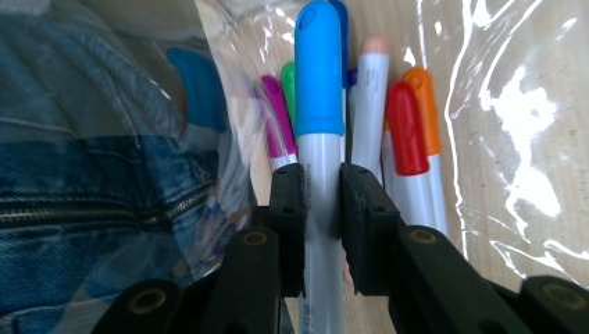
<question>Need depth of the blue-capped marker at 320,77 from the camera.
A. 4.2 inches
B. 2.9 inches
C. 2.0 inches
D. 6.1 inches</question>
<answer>A.</answer>
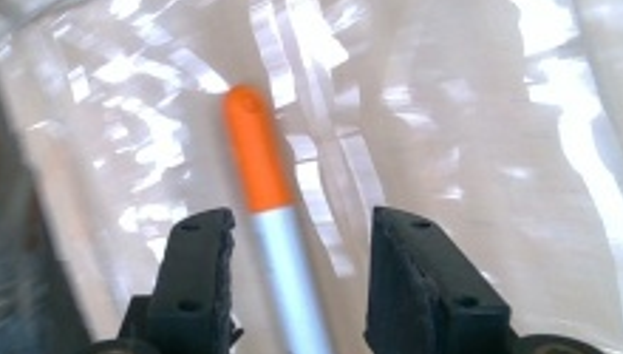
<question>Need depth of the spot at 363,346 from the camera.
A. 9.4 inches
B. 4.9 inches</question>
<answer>A.</answer>
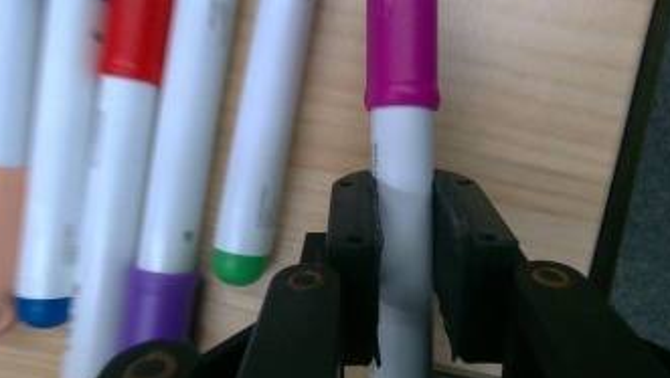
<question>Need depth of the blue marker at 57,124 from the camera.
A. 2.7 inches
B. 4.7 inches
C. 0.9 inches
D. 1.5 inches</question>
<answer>B.</answer>
